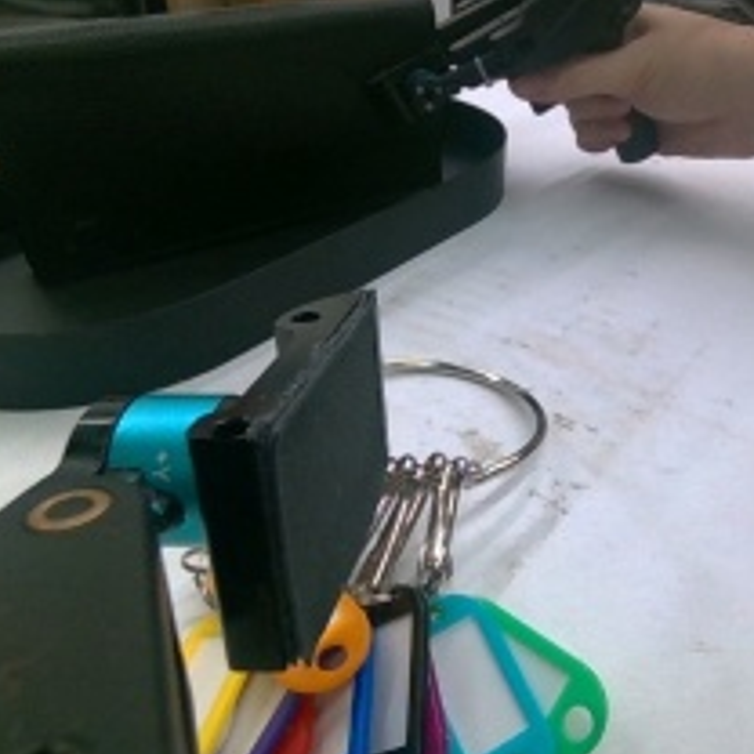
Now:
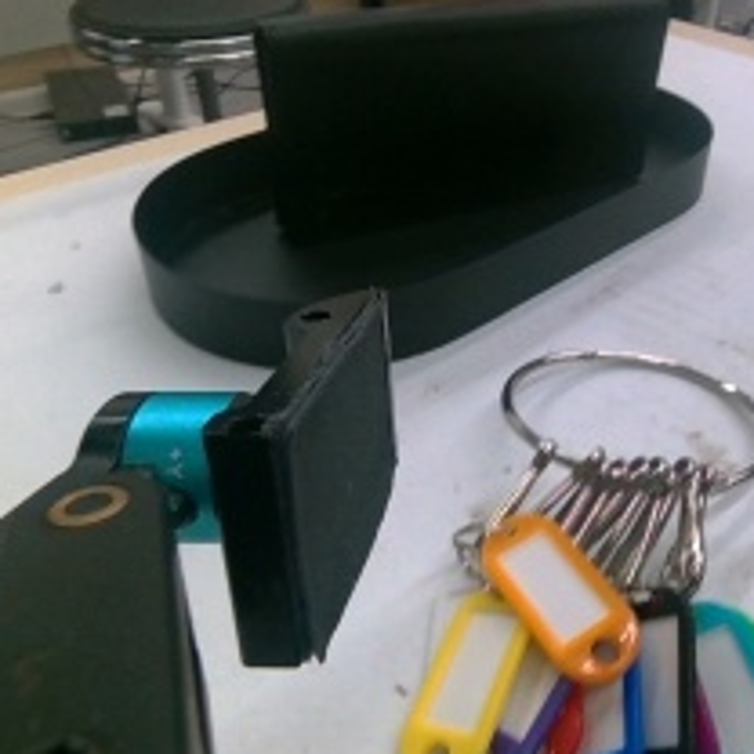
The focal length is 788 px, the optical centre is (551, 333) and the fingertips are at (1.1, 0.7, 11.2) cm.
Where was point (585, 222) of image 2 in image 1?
[365, 231]
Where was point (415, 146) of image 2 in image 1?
[172, 167]
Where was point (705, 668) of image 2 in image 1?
[442, 663]
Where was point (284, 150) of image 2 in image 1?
[13, 180]
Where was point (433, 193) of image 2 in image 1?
[204, 216]
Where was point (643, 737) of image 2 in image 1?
[369, 743]
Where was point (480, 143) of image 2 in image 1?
[251, 159]
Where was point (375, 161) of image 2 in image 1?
[128, 186]
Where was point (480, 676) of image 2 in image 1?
[203, 702]
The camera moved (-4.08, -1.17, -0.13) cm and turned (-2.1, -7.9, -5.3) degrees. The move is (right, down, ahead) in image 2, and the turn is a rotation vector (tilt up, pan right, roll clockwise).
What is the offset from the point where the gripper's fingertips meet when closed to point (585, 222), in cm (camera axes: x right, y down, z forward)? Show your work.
Same point in image 1: (365, 231)
Lens distortion: small
With the camera's turn undone = (365, 231) rotated by (2.1, 7.9, 5.3) degrees = (487, 192)
Disparity in x = 487 - 585 = -98 px
Pixels from centre = 487 - 551 = -64 px
Depth = (focal length · move right - pixels from centre · move ahead) / disparity = (788 · (-4.08) - (-64) · (-0.13)) / (-98) = (-3215.04 - 8.32) / (-98) = -3223.36 / (-98) = 32.9 cm
Right of the camera = (x - centre x) · depth / focal length = (585 - 551) · 32.9 / 788 = 1.4 cm
Down from the camera = (y - centre y) · depth / focal length = (222 - 333) · 32.9 / 788 = -4.6 cm
From the fingertips = (right, down, depth) - fingertips = (1.4, -4.6, 32.9) - (1.1, 0.7, 11.2) = (0.3, -5.3, 21.7) cm
Between the fingers? no
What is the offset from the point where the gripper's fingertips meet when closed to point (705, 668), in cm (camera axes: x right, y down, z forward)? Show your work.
Same point in image 1: (442, 663)
Lens distortion: small
With the camera's turn undone = (442, 663) rotated by (2.1, 7.9, 5.3) degrees = (524, 620)
Disparity in x = 524 - 705 = -181 px
Pixels from centre = 524 - 551 = -27 px
Depth = (focal length · move right - pixels from centre · move ahead) / disparity = (788 · (-4.08) - (-27) · (-0.13)) / (-181) = (-3215.04 - 3.51) / (-181) = -3218.55 / (-181) = 17.8 cm
Right of the camera = (x - centre x) · depth / focal length = (705 - 551) · 17.8 / 788 = 3.5 cm
Down from the camera = (y - centre y) · depth / focal length = (668 - 333) · 17.8 / 788 = 7.6 cm
From the fingertips = (right, down, depth) - fingertips = (3.5, 7.6, 17.8) - (1.1, 0.7, 11.2) = (2.4, 6.9, 6.6) cm
Between the fingers? no
